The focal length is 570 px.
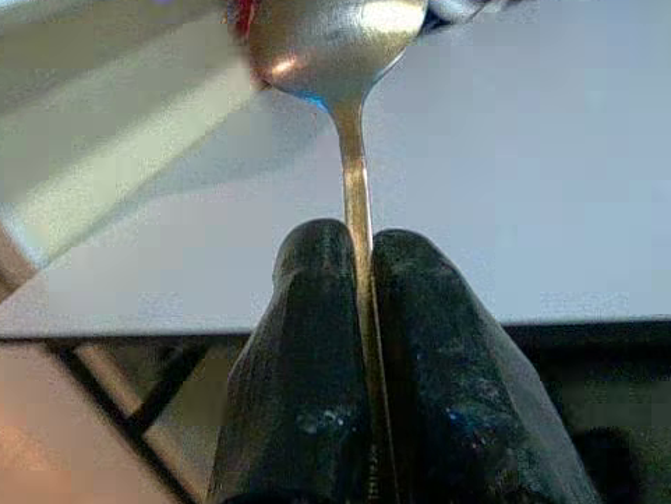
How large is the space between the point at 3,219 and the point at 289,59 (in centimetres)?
66.5

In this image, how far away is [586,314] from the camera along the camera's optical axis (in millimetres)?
247

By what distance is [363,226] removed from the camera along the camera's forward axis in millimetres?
104

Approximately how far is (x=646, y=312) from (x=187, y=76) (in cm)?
80.3

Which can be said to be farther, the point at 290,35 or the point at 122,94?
the point at 122,94

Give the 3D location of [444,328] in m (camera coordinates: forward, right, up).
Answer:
(0.066, 0.013, -0.009)

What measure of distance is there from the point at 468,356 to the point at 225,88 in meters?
0.957

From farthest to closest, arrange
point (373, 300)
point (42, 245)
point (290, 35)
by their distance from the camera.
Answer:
1. point (42, 245)
2. point (290, 35)
3. point (373, 300)

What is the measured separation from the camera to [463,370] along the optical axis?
0.062 m

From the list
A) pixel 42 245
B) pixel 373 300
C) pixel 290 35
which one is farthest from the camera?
pixel 42 245

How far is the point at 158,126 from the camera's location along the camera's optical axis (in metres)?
0.850

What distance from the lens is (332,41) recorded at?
119mm

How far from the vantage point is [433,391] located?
62 millimetres

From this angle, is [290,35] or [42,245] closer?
[290,35]

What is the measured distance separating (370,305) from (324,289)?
0.057ft

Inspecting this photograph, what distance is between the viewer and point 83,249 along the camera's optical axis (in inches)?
27.46

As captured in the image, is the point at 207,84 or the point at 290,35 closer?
the point at 290,35

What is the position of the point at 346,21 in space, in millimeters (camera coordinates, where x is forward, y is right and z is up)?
(118, 2, 49)

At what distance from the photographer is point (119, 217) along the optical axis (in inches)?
29.86

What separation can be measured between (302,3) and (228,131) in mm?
816

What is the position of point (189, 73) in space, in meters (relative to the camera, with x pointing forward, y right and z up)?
(0.885, -0.235, 0.287)

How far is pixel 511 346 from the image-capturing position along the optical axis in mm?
67

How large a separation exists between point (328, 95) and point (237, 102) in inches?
35.70
